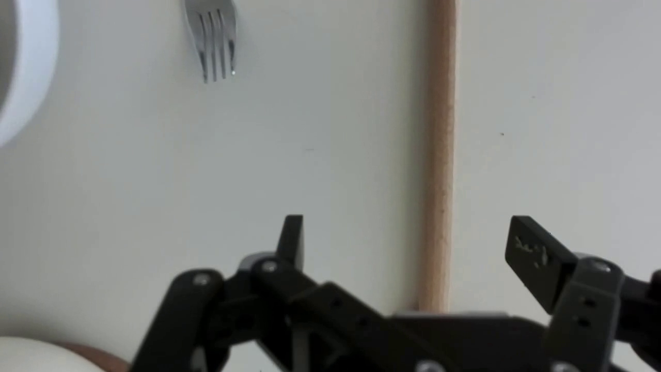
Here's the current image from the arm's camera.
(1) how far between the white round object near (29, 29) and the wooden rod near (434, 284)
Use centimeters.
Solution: 23.7 cm
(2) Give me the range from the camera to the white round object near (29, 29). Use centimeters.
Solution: 16.1 cm
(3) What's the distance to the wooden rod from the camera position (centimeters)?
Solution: 22.8 cm
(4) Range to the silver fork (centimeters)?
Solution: 20.0 cm
